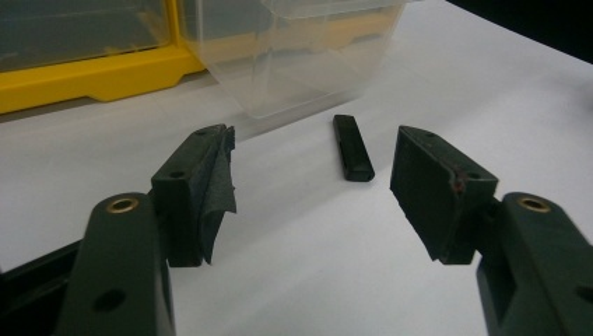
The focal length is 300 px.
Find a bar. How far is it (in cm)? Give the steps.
Position in the image: (353, 147)
Edge pixels: (339, 151), (364, 145)
Size in pixels = √((364 - 339)² + (151 - 145)²) = 26 px
Real size ≈ 1.8 cm
Depth = focal length × real size / size in pixels = 300 × 1.8 / 26 = 20.8 cm
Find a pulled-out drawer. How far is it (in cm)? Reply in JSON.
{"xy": [294, 56], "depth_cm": 16.8}
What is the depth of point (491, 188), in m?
0.076
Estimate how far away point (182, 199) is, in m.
0.075
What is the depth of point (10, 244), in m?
0.135
